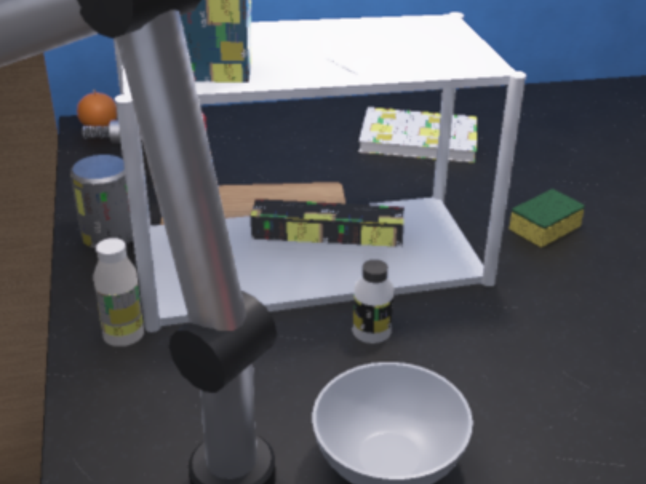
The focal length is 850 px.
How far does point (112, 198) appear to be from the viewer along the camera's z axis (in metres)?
1.136

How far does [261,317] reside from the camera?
29.00 inches

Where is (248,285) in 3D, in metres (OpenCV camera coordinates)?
(-0.094, 0.055, 1.095)

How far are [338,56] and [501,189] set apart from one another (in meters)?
0.256

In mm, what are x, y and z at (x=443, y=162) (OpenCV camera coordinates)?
(178, -118, 1241)

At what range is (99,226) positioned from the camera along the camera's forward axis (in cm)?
115.2

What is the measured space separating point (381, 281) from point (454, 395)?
17.3 centimetres

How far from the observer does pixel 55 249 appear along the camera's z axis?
1.178m

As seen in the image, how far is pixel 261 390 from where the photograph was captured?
37.49 inches

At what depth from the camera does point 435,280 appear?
1.106 m

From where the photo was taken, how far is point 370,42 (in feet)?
3.383

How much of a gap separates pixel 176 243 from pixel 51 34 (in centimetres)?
17.8

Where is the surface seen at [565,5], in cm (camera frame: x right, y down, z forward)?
(48.7, -47.6, 166.2)

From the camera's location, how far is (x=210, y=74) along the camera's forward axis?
2.989 ft

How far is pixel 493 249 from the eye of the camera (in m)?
1.083
